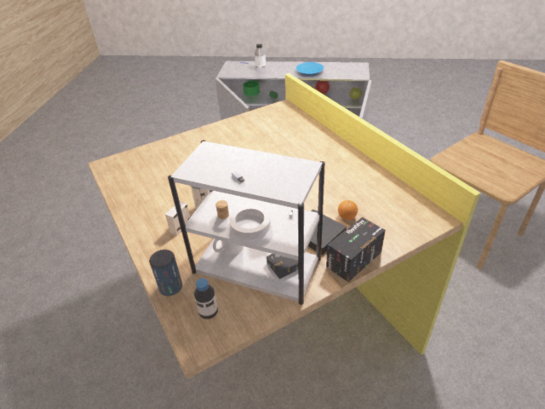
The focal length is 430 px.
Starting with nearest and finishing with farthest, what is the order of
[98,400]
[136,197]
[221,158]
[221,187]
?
1. [221,187]
2. [221,158]
3. [136,197]
4. [98,400]

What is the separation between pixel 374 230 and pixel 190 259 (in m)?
0.518

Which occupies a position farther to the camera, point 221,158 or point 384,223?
point 384,223

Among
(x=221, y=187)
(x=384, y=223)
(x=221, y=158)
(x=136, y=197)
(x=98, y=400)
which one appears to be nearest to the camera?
(x=221, y=187)

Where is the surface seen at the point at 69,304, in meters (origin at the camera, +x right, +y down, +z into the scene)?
(-1.002, 0.494, 2.100)

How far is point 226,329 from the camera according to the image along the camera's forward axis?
1074 mm

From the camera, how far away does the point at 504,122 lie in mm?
2129

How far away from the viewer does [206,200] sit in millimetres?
1185

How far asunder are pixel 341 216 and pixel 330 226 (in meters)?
0.062

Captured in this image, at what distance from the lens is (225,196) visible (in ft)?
3.924

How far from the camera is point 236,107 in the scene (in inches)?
82.05

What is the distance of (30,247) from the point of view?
95.18 inches

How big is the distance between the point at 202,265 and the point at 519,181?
1.535 m

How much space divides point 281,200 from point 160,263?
0.385 meters

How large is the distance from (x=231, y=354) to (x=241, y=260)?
27.6 centimetres

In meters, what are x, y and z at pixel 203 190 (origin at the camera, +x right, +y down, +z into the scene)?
(-0.220, -0.044, 1.347)

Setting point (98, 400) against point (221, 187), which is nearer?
point (221, 187)

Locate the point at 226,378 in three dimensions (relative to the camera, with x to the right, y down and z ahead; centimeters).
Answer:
(-19.3, 72.5, 177.2)

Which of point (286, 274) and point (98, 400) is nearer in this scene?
point (286, 274)

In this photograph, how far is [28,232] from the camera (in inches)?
99.09

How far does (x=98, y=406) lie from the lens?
170.9 cm

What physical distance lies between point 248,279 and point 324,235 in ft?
0.885

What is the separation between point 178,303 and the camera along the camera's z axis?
114.1 cm
